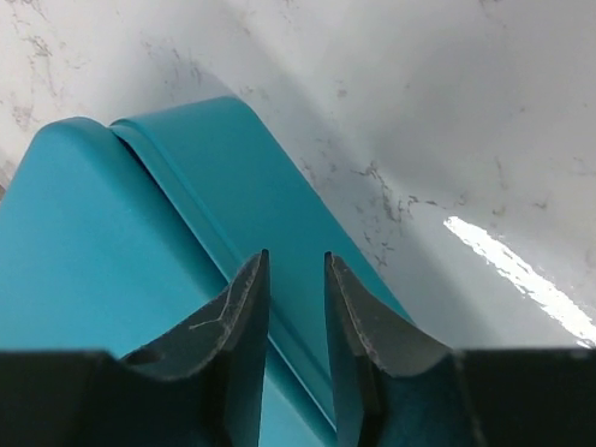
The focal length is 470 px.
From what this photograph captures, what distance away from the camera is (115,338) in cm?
18.2

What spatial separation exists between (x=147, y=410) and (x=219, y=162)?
128mm

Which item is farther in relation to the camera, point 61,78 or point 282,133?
point 61,78

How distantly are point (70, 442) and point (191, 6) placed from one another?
198mm

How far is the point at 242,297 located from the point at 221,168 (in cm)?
7.2

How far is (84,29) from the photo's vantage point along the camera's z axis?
246 millimetres

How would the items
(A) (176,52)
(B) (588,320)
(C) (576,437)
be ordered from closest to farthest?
(C) (576,437), (B) (588,320), (A) (176,52)

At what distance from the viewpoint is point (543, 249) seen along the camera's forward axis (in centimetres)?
14.8

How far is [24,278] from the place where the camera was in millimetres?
201

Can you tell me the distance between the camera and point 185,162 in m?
0.161

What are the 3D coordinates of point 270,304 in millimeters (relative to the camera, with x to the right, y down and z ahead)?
(-8, 25, 148)

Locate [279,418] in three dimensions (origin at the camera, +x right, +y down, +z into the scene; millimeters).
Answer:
(-6, 63, 155)

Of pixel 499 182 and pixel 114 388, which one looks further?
pixel 499 182

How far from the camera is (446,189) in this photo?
16.0 centimetres

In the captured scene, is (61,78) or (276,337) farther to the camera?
(61,78)

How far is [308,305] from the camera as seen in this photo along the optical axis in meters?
0.159

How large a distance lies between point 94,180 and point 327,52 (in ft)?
0.303

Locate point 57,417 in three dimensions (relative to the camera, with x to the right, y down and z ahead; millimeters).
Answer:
(-17, 13, 33)

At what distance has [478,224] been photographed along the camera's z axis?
0.158 m

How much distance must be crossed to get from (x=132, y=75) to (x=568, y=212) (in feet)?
0.671

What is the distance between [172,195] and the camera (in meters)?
0.154

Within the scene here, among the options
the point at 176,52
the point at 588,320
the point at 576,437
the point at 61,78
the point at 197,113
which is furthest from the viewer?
the point at 61,78

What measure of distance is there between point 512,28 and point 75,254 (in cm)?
16.5
